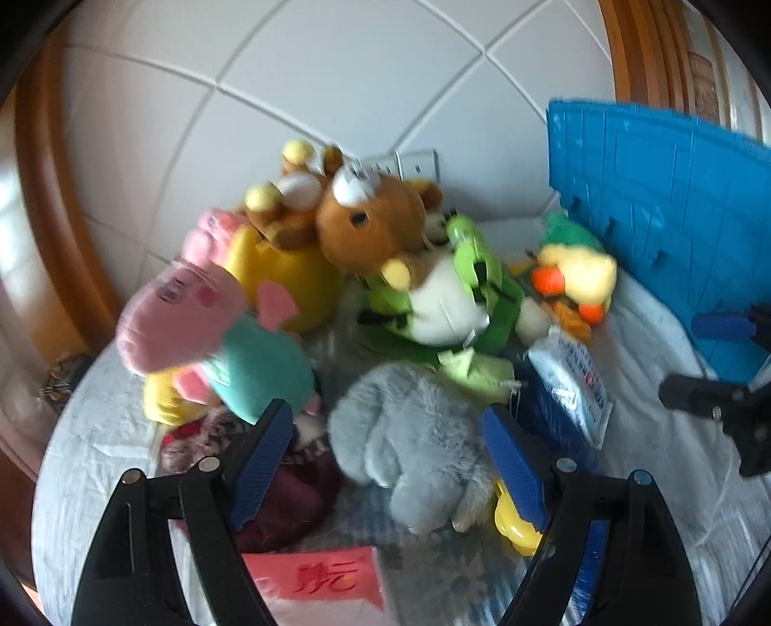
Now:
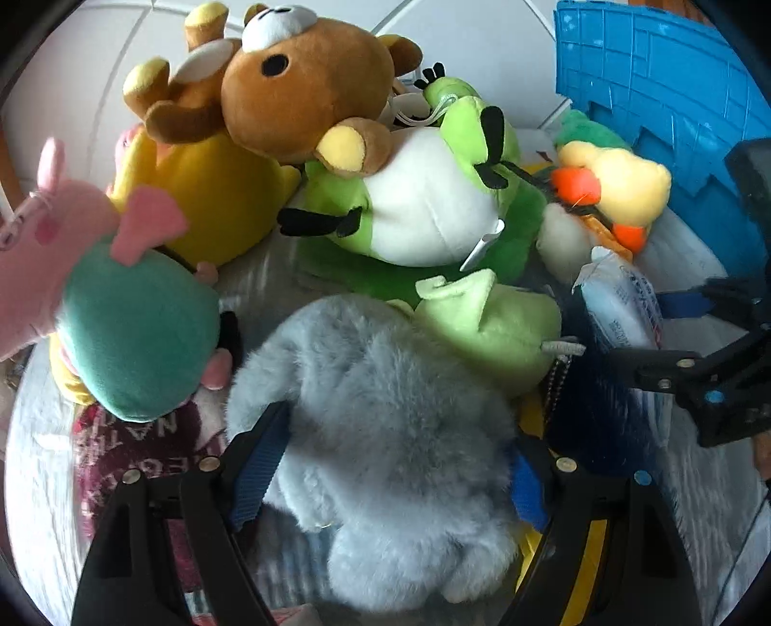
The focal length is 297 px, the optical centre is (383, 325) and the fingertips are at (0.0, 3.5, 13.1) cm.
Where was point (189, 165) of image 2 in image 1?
[287, 263]
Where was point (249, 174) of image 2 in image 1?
[324, 273]
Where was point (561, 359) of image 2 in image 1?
[513, 391]
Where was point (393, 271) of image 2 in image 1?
[423, 348]
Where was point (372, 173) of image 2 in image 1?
[413, 289]
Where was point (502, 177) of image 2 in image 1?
[484, 297]
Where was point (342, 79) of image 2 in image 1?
[396, 227]
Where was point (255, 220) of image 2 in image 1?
[325, 305]
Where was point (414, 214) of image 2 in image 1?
[437, 315]
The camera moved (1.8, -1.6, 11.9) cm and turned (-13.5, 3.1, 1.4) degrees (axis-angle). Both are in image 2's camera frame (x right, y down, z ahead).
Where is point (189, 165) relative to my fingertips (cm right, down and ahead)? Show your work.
In image 1: (287, 263)
Lens distortion: too large to triangulate
Estimated depth: about 15.7 cm
Right of the camera: about -14.1 cm
Down from the camera: about -11.6 cm
Offset = (right, down, depth) - fingertips = (-14.1, -11.6, 15.7) - (0.0, 3.5, 13.1) = (-14.1, -15.1, 2.6) cm
If I closed now, would that point be between the fingertips? no
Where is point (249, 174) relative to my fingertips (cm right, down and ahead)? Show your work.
In image 1: (324, 273)
Lens distortion: too large to triangulate
Estimated depth: about 19.6 cm
Right of the camera: about -10.7 cm
Down from the camera: about -12.0 cm
Offset = (right, down, depth) - fingertips = (-10.7, -12.0, 19.6) - (0.0, 3.5, 13.1) = (-10.7, -15.5, 6.5) cm
If I closed now, would that point be between the fingertips? no
